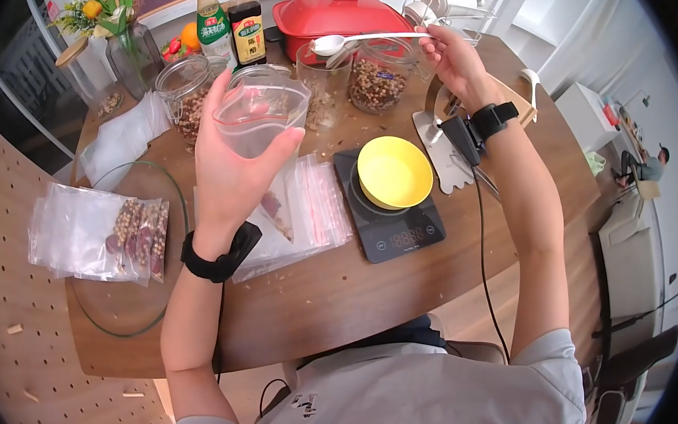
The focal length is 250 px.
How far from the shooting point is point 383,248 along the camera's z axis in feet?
1.208

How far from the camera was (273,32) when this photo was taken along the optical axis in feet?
1.503

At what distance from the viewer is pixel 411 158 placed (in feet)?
1.244

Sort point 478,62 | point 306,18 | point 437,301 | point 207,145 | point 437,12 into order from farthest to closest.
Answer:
point 437,12 → point 306,18 → point 437,301 → point 478,62 → point 207,145

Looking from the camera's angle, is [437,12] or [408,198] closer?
[408,198]

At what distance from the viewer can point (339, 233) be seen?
0.375 meters

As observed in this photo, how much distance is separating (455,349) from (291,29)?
85.1cm

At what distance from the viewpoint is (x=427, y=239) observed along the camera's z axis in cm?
38.6

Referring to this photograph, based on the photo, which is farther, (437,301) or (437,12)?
(437,12)

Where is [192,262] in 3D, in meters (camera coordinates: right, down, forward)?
(-0.137, 0.048, 0.200)

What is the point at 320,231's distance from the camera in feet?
1.195

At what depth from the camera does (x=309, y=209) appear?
1.189 feet

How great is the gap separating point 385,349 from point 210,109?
1.561ft

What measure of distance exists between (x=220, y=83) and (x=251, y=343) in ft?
1.076

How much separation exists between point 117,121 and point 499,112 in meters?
0.732

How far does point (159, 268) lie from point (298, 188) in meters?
0.254

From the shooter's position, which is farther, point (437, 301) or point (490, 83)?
point (437, 301)

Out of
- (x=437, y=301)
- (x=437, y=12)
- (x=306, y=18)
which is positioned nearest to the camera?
(x=437, y=301)

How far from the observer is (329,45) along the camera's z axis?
0.302 meters

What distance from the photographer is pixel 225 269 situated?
228 millimetres

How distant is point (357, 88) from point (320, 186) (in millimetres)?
208

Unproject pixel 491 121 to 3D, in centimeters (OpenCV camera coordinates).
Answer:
(18.6, -11.1, 24.6)

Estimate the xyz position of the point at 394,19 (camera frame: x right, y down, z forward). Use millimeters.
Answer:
(139, -462, 449)
